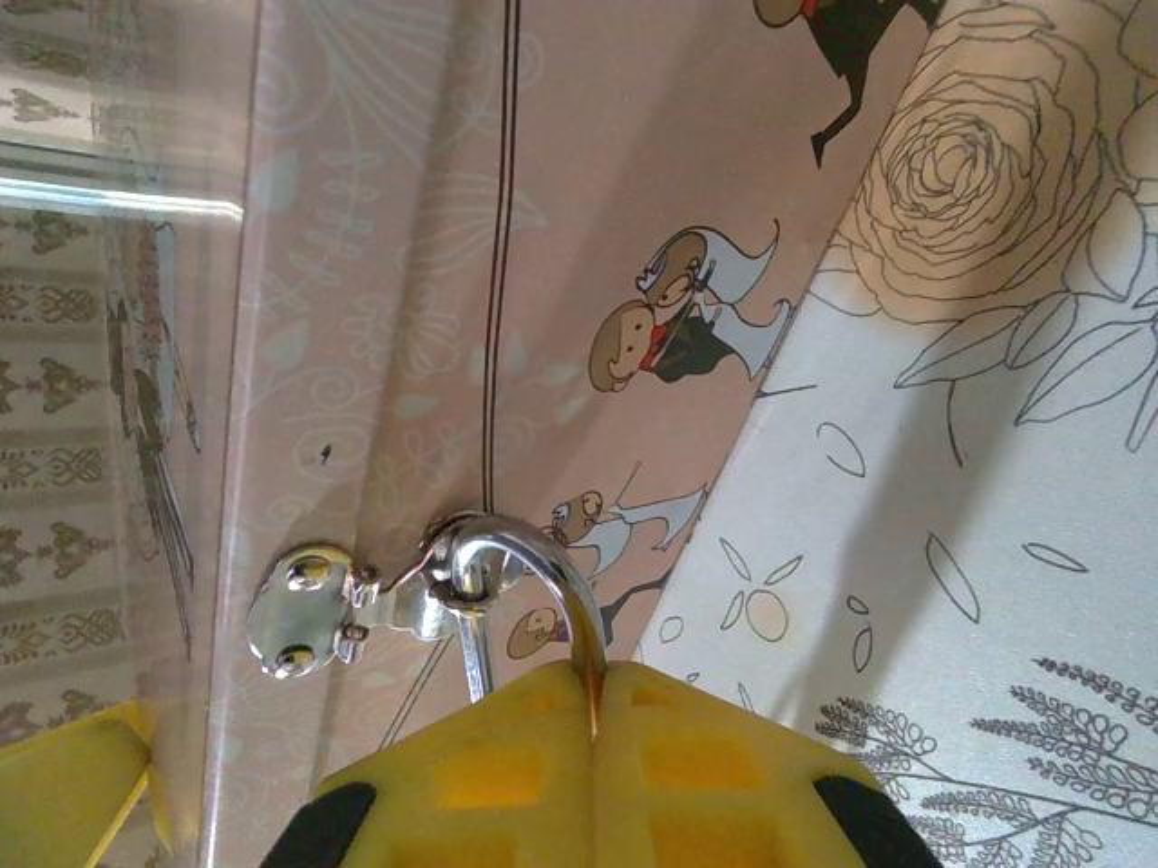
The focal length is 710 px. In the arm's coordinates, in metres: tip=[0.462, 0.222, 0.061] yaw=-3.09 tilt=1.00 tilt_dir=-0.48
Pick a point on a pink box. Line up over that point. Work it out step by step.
Pink box: at (362, 272)
Going straight down, the gripper lands at: (803, 638)
Offset right in the image ≈ 0.008 m (measured in the arm's xy plane; from this camera angle, the point appears left of the landing spot)
Offset up in the image ≈ 0.052 m
Image right, in the arm's axes = (cos(yaw), sin(yaw)) = (cos(-3.09), sin(-3.09)) = (-0.999, -0.052)
Image up, in the arm's axes = (-sin(yaw), cos(yaw)) = (0.052, -0.999)
Move = offset right · image right + offset up · image up = 0.008 · (-0.999, -0.052) + 0.052 · (0.052, -0.999) = (-0.005, -0.052) m
Target = tip + move = (0.462, 0.222) + (-0.005, -0.052) = (0.457, 0.170) m
Length of the move = √((-0.005)² + (-0.052)²) = 0.052 m
Lined up already (within 0.02 m)? 0.052 ≥ 0.02, so no
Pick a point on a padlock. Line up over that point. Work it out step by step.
Padlock: at (556, 561)
Going straight down, the gripper lands at: (803, 638)
Offset right in the image ≈ 0.001 m
Offset up in the image ≈ 0.020 m
Image right, in the arm's axes = (cos(yaw), sin(yaw)) = (cos(-3.09), sin(-3.09)) = (-0.999, -0.052)
Image up, in the arm's axes = (-sin(yaw), cos(yaw)) = (0.052, -0.999)
Move = offset right · image right + offset up · image up = 0.001 · (-0.999, -0.052) + 0.020 · (0.052, -0.999) = (0.000, -0.020) m
Target = tip + move = (0.462, 0.222) + (0.000, -0.020) = (0.462, 0.202) m
Length of the move = √(0.000² + (-0.020)²) = 0.02000 m
Lined up already (within 0.02 m)? 0.02000 ≥ 0.02, so no
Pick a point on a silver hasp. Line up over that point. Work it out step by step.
Silver hasp: at (326, 604)
Going straight down, the gripper lands at: (803, 638)
Offset right in the image ≈ -0.014 m
Offset up in the image ≈ 0.016 m
Image right, in the arm's axes = (cos(yaw), sin(yaw)) = (cos(-3.09), sin(-3.09)) = (-0.999, -0.052)
Image up, in the arm's axes = (-sin(yaw), cos(yaw)) = (0.052, -0.999)
Move = offset right · image right + offset up · image up = -0.014 · (-0.999, -0.052) + 0.016 · (0.052, -0.999) = (0.015, -0.015) m
Target = tip + move = (0.462, 0.222) + (0.015, -0.015) = (0.477, 0.207) m
Length of the move = √(0.015² + (-0.015)²) = 0.021 m
Lined up already (within 0.02 m)? 0.021 ≥ 0.02, so no
